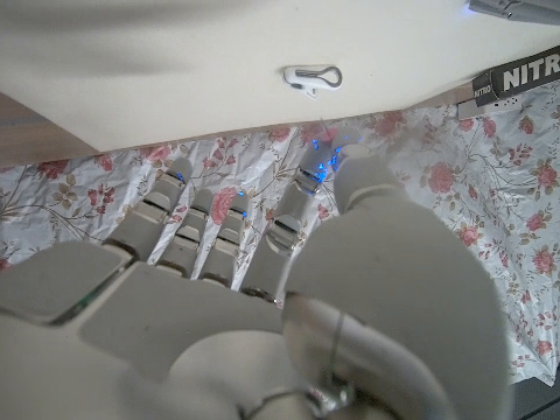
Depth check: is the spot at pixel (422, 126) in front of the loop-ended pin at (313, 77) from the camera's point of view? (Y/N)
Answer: N
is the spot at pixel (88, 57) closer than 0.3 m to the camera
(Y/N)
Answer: Y
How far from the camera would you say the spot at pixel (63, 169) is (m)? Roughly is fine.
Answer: 0.49 m
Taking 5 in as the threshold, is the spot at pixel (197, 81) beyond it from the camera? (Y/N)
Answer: Y
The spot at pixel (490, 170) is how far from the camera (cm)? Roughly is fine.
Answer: 86 cm
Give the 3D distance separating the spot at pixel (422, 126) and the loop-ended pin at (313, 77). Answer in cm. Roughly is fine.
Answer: 64 cm
